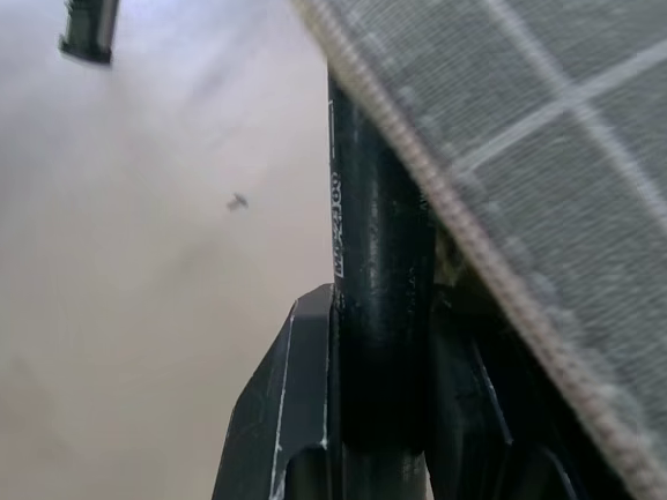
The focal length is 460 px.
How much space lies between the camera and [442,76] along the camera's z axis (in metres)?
0.060

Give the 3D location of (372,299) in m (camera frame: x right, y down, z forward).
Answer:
(0.006, 0.008, 0.073)

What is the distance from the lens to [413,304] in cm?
7.2

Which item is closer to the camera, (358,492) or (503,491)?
(503,491)

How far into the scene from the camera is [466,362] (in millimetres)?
66

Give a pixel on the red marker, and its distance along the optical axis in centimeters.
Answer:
(370, 327), 7.3 centimeters

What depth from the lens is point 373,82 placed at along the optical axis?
0.060 metres

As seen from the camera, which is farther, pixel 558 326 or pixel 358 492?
pixel 358 492

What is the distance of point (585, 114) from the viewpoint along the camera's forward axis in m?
0.057

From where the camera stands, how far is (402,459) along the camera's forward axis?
0.079m

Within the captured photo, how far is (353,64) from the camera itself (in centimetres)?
6.2

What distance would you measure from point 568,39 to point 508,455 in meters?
0.054

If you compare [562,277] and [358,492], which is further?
[358,492]

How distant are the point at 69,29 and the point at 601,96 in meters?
0.190

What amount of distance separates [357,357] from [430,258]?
0.020 meters

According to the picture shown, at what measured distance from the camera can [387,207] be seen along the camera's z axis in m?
0.069

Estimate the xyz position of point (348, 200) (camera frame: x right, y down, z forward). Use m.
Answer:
(0.002, -0.008, 0.072)
